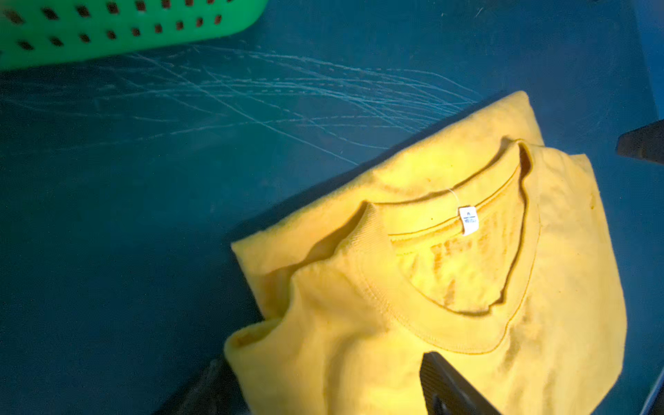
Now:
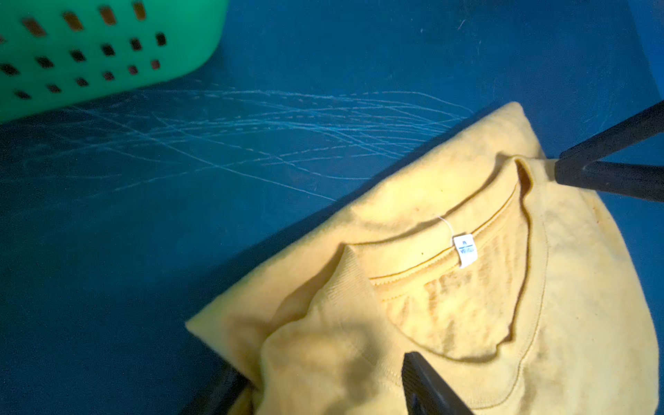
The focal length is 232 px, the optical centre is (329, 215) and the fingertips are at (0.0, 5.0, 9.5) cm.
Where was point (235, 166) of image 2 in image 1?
[273, 124]
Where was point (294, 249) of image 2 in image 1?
[324, 201]
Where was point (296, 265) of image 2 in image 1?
[326, 215]
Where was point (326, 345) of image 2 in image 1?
[347, 284]
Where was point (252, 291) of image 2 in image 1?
[289, 232]
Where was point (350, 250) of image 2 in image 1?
[372, 207]
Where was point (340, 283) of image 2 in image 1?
[362, 233]
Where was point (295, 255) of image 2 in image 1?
[325, 206]
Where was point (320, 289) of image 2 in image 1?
[344, 238]
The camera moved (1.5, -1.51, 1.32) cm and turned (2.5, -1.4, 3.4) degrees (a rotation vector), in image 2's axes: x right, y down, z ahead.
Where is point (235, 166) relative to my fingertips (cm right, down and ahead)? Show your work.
In image 1: (273, 124)
Lens distortion: small
With the camera's turn undone = (273, 124) rotated by (-2.5, 1.4, -3.4) degrees = (275, 139)
Parallax in x = 275 - 235 = 40 px
Pixels from centre = 275 - 329 = -54 px
Depth = (focal length × move right - pixels from centre × move ahead) / parallax = (232 × 1.5 - (-54) × 1.32) / 40 = (348 - (-71.28)) / 40 = 419.28 / 40 = 10.5 cm
Right of the camera = (x - centre x) × depth / focal length = (235 - 329) × 10.5 / 232 = -4.3 cm
Down from the camera = (y - centre y) × depth / focal length = (166 - 215) × 10.5 / 232 = -2.2 cm
Offset = (right, down, depth) - fingertips = (-4.3, -2.2, 10.5) - (0.0, 5.0, 9.5) = (-4.3, -7.2, 1.0) cm
If I closed now, would that point be between the fingertips? no
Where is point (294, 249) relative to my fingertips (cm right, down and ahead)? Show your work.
In image 1: (324, 201)
Lens distortion: small, but non-square pixels can throw off triangulation
Depth ≈ 10.1 cm
Right of the camera = (x - centre x) × depth / focal length = (294 - 329) × 10.1 / 232 = -1.5 cm
Down from the camera = (y - centre y) × depth / focal length = (249 - 215) × 10.1 / 232 = 1.5 cm
Offset = (right, down, depth) - fingertips = (-1.5, 1.5, 10.1) - (0.0, 5.0, 9.5) = (-1.5, -3.5, 0.6) cm
If I closed now, would that point be between the fingertips? no
